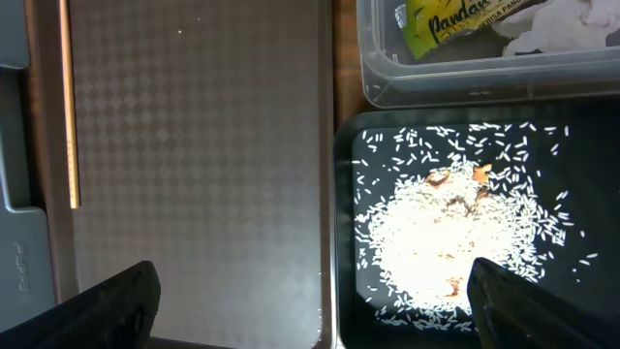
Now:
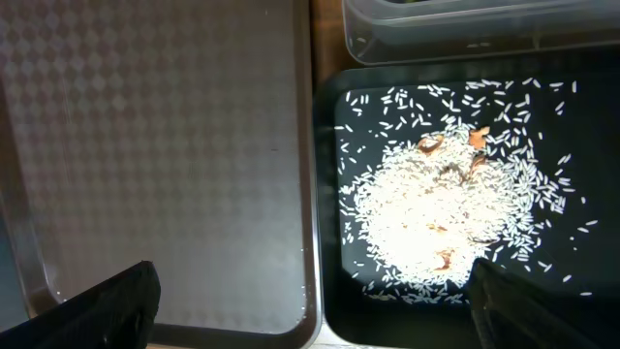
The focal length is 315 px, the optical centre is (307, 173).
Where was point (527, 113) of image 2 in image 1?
[525, 153]
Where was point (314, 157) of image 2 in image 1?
[333, 187]
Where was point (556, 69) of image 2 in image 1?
[549, 115]
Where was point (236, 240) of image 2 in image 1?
[259, 262]
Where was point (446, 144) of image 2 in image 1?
[452, 179]
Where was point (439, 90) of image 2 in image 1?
[445, 131]
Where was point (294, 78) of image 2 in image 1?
[317, 117]
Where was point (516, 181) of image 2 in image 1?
[518, 214]
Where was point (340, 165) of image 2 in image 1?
[356, 195]
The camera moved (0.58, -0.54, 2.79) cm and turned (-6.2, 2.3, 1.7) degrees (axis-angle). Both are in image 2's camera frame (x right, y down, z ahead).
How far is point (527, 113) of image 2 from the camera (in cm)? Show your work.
Same point in image 1: (525, 153)
Lens distortion: small
Corrected for the turn = (525, 153) rotated by (6.2, -2.3, -1.7) degrees = (508, 113)
Shift in x = 508 - 527 = -19 px
Pixels from centre = 508 - 307 = 201 px
Depth = (focal length × move right - pixels from centre × move ahead) / shift = (315 × 0.58 - 201 × 2.79) / (-19) = (182.7 - 560.79) / (-19) = -378.09 / (-19) = 19.9 cm
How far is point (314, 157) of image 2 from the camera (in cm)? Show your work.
Same point in image 1: (333, 187)
Lens distortion: small
Corrected for the turn = (333, 187) rotated by (6.2, -2.3, -1.7) degrees = (320, 152)
Shift in x = 320 - 314 = 6 px, too small to triangulate
Depth by eye ≈ 23.5 cm
